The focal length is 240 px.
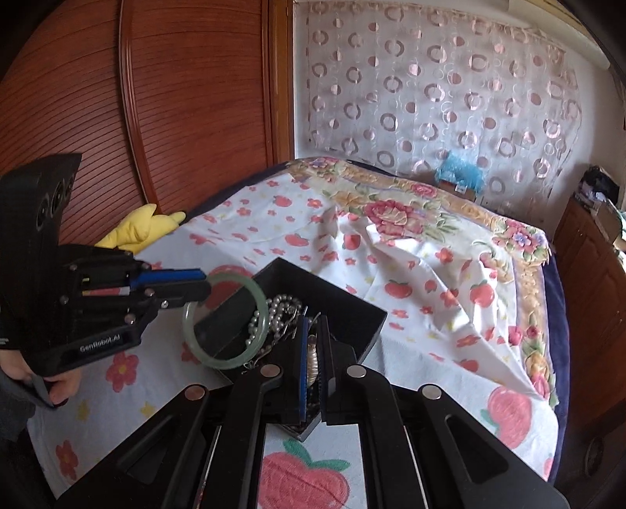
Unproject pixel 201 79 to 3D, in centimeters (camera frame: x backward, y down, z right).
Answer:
(-66.3, -72.8, -43.7)

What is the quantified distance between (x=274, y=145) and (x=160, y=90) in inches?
28.55

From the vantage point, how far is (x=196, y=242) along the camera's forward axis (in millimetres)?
372

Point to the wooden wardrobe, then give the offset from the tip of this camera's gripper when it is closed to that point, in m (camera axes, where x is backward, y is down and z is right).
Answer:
(176, 98), offset (-0.496, -0.648, -0.502)

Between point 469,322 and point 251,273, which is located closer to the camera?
point 251,273

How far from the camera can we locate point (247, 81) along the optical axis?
85.0 centimetres

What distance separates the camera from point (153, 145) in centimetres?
64.6

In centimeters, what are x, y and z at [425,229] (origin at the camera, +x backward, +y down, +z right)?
(-87.6, -13.8, 45.1)

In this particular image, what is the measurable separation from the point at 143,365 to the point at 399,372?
281 mm

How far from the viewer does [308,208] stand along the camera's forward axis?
0.952 metres

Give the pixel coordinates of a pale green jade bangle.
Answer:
(227,362)

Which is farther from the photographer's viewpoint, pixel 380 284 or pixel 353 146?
pixel 353 146

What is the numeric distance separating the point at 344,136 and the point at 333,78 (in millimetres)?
536

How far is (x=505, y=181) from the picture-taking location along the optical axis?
4.233ft

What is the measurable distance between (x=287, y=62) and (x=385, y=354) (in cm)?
226.2

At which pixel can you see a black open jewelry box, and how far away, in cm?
(344, 302), 22.0 cm

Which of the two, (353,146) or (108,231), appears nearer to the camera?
(108,231)

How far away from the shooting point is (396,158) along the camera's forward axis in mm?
1742

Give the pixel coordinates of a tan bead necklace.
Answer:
(312, 366)

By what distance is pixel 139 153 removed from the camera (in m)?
0.609

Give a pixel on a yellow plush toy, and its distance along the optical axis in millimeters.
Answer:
(141, 229), 504 millimeters

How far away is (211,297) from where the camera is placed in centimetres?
28.6
